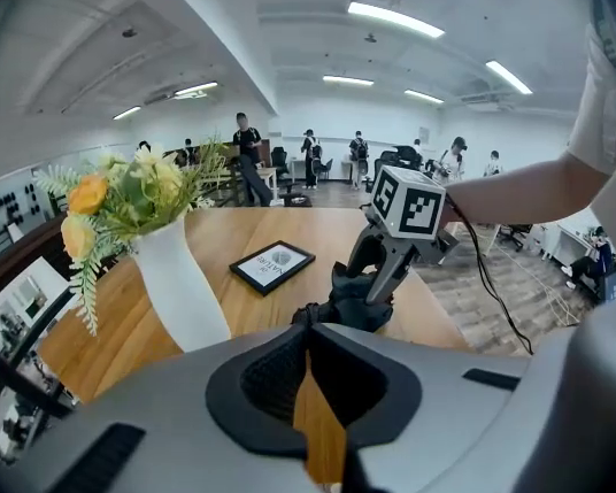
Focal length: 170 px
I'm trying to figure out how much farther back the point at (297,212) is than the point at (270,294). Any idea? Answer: Depth-wise, the point at (297,212) exceeds the point at (270,294) by 511 mm.
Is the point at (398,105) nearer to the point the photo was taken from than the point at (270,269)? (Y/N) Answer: N
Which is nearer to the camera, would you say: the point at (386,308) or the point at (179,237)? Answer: Between the point at (386,308) and the point at (179,237), the one more in the foreground is the point at (179,237).
